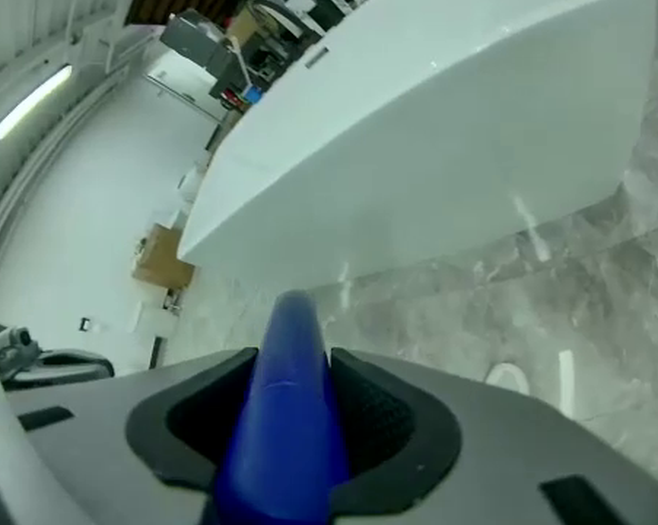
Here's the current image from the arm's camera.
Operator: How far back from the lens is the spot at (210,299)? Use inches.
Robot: 68.6 in
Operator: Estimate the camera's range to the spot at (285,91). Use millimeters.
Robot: 613 mm
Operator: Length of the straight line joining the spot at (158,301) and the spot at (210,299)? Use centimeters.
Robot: 154.5 cm
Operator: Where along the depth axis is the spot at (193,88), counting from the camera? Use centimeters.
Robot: 324.5 cm
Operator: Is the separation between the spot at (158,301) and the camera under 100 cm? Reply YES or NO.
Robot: NO
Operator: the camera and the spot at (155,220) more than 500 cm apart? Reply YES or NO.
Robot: NO
